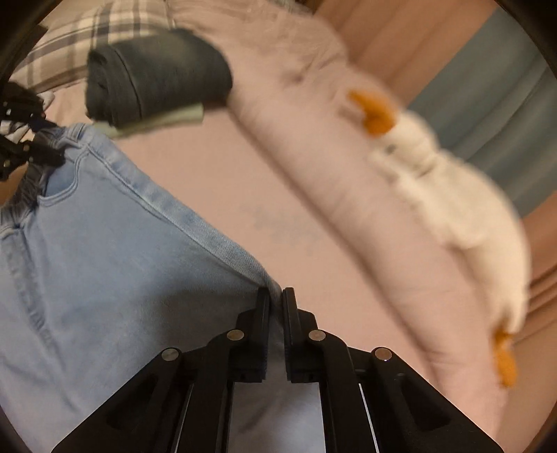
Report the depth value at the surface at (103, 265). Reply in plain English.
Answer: About 5.0 inches from the camera.
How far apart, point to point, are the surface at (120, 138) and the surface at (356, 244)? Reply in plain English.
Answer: Roughly 14.0 inches.
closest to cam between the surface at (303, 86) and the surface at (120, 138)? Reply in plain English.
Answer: The closer one is the surface at (120, 138).
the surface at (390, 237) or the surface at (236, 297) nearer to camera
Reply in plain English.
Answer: I'd say the surface at (236, 297).
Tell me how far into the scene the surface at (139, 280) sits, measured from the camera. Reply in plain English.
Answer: 5.2 inches, roughly.
